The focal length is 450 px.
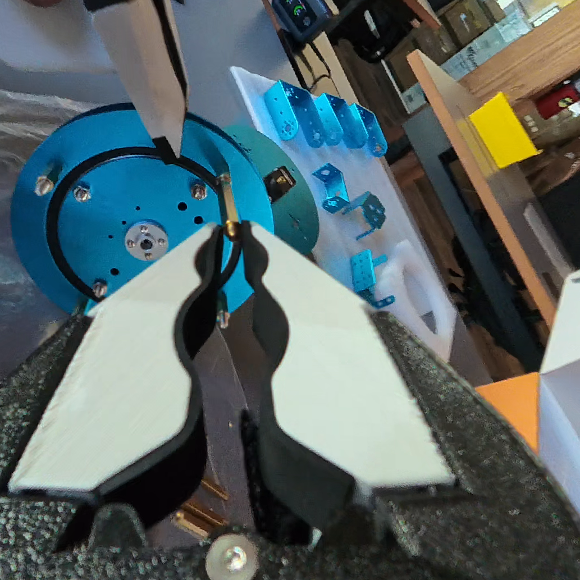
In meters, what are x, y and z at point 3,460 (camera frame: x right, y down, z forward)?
(-0.043, 0.025, 0.063)

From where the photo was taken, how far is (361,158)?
24.66 inches

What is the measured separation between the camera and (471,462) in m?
0.07

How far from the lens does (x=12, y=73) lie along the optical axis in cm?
25.3

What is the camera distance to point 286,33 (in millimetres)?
624

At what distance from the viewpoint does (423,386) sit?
0.08 m

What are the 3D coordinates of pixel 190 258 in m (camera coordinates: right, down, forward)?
(-0.025, -0.008, 0.110)

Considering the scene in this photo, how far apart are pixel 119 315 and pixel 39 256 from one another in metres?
0.12

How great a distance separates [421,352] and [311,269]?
0.108 feet

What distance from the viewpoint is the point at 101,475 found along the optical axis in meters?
0.06

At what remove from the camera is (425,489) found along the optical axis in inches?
2.64

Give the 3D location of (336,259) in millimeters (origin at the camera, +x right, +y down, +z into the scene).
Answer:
(43, -32, 461)

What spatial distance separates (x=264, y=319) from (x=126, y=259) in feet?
0.38

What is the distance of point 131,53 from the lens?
5.43 inches

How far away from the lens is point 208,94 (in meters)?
0.41
